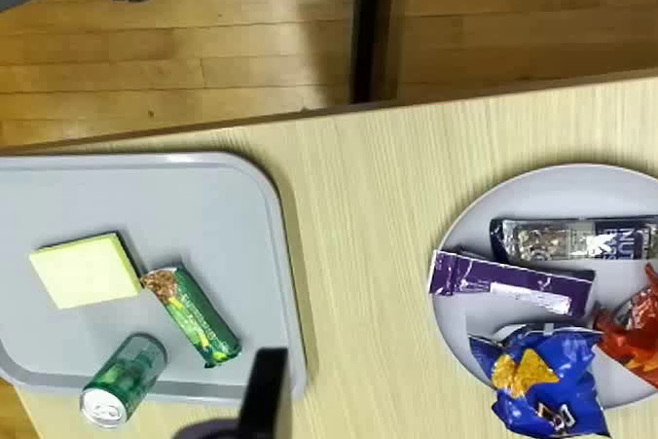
Does the green can seen at column 128, row 374 have a width smaller than 0.9 inches? True or false?
Answer: false
Camera stays still; the green-wrapped bar seen at column 171, row 283 moves. Right or left to be horizontally centred?
Answer: right
Relative to the photo, should the grey tray seen at column 189, row 205 be pushed down or up so it arrives at the green can seen at column 128, row 374?
Answer: down
What horizontal direction, left or right, takes the blue chip bag seen at column 534, row 364 to the yellow sponge seen at column 85, row 269 in this picture?
Answer: left
Relative to the yellow sponge seen at column 85, row 269, where is the grey tray seen at column 189, row 205 along the camera's left/right, up/down and forward/back axes?
Answer: right 4.8 inches, up 2.4 inches, back 1.8 inches
Which way does the green-wrapped bar seen at column 171, row 283 have to go in the picture to reach the green can seen at column 128, row 374? Up or down?
Answer: down
With the blue chip bag seen at column 534, row 364 as the goal, is the required motion of the green can seen at column 128, row 374 to the left or to the right in the image?
Answer: right
